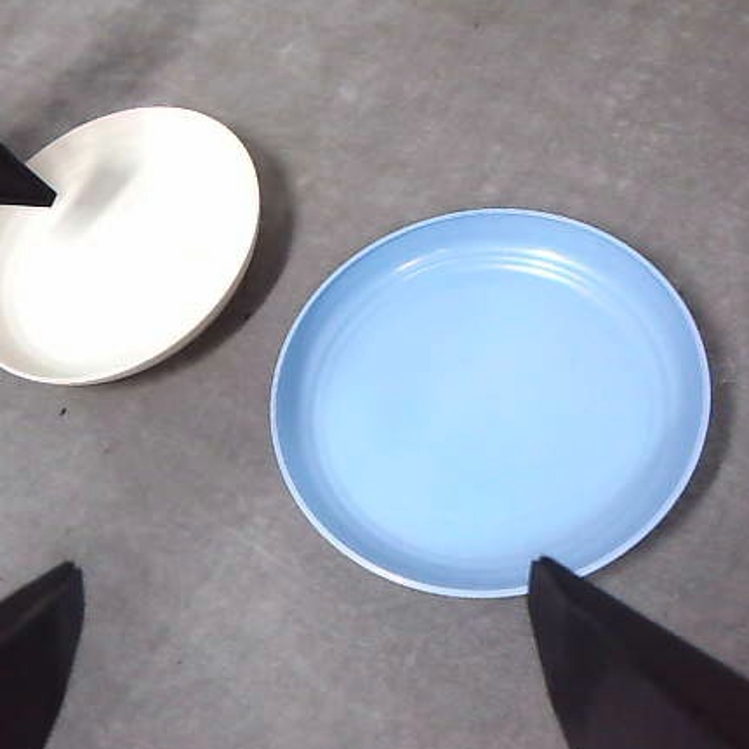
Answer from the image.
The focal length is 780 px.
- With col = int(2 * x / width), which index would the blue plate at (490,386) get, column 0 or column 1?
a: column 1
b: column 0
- a: column 1
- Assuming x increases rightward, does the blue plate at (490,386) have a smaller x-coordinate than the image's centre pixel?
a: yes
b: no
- b: no
